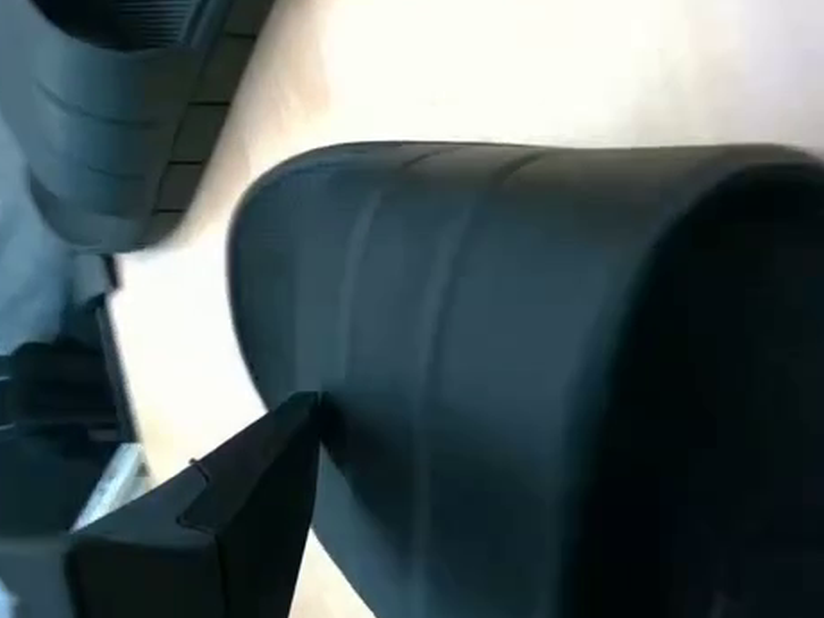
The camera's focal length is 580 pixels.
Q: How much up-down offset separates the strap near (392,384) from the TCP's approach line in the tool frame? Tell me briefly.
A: Move 12 millimeters up.
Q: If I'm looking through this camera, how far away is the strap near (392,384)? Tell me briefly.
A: I'd estimate 94 millimeters.
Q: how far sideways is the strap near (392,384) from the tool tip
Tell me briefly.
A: About 8 millimeters to the left.
